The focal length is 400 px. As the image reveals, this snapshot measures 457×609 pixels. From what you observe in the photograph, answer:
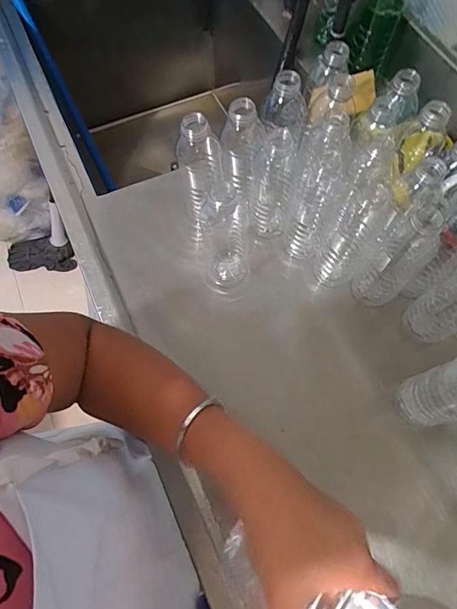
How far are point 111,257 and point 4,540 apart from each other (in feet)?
1.33

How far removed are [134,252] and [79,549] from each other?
1.333ft

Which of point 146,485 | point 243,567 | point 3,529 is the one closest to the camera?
point 3,529

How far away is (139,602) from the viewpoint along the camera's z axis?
26.2cm

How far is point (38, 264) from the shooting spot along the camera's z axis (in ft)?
5.00

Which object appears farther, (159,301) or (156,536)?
(159,301)

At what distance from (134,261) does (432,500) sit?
47.0 cm

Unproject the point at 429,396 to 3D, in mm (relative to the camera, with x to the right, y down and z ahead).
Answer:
(210, 95, 416)

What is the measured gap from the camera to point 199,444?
0.30 metres

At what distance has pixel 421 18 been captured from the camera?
1.995 feet

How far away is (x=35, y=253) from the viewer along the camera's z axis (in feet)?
4.91

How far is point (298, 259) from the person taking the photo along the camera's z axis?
22.36 inches

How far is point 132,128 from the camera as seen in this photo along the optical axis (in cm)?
113.7

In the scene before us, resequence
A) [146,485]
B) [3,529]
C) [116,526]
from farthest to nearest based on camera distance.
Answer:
1. [146,485]
2. [116,526]
3. [3,529]

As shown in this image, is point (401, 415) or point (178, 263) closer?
point (401, 415)

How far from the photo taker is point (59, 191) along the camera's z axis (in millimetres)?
595

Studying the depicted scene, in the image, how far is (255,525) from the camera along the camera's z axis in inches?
10.69

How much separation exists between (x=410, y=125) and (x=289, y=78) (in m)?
0.17

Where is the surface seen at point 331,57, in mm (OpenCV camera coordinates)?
(128, -308, 482)

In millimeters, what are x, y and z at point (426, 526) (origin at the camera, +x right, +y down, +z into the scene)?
(217, 243, 441)

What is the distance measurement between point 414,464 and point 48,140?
0.70 meters

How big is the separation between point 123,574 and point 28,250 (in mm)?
1474

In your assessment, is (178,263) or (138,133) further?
(138,133)
